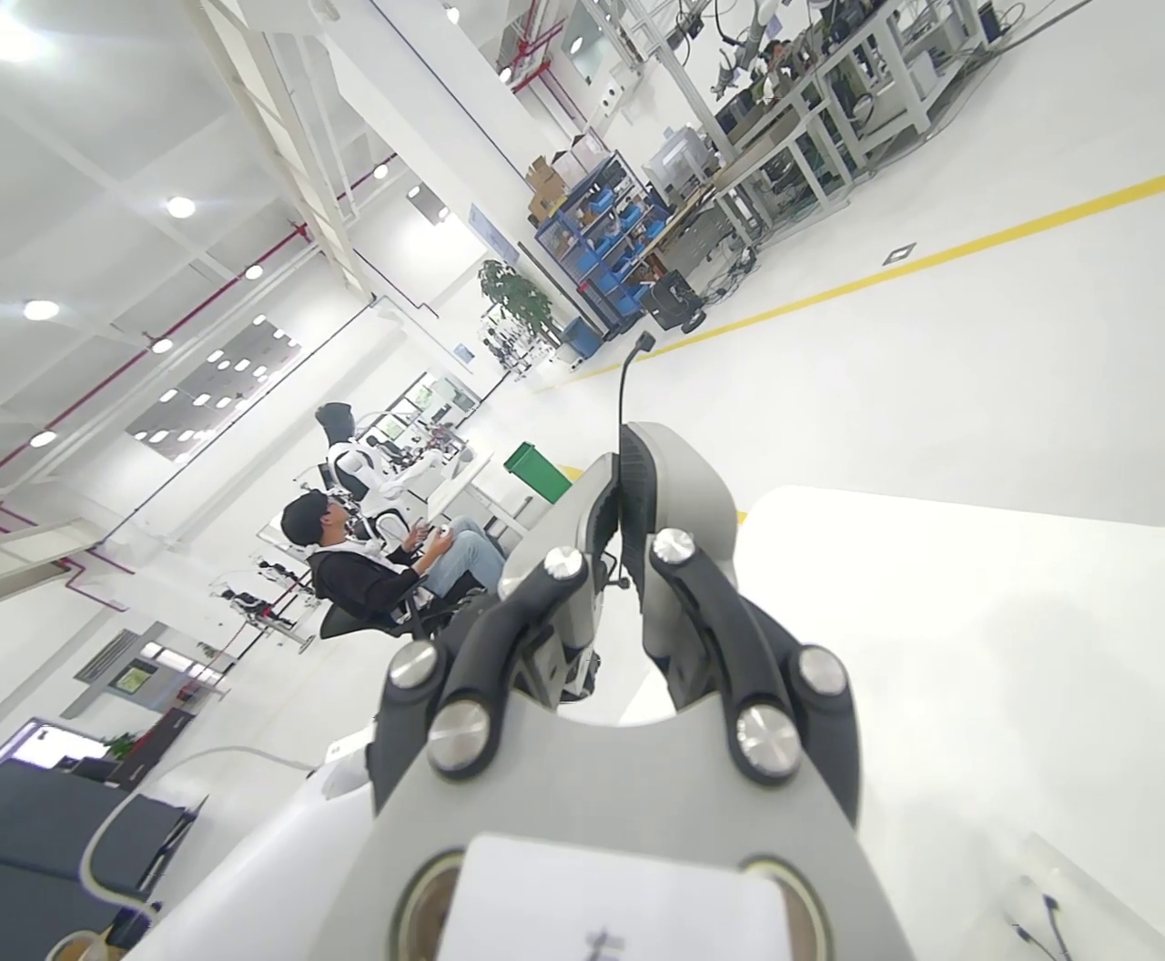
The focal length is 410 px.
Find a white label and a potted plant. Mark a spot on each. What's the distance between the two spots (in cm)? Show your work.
White label: at (523, 899), depth ≈ 4.4 cm
Potted plant: at (503, 285), depth ≈ 506.4 cm
Gap in the image plane ≈ 253.7 cm
Depth gap = 506.4 − 4.4 = 502.0 cm
Total distance = √(gap in the image plane² + depth gap²) = √(253.7² + 502.0²) = 562.5 cm
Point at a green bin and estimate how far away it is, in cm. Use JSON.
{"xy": [528, 465], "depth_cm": 265.7}
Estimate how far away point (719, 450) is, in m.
2.014
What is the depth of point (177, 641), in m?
4.723
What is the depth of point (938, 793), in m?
0.259
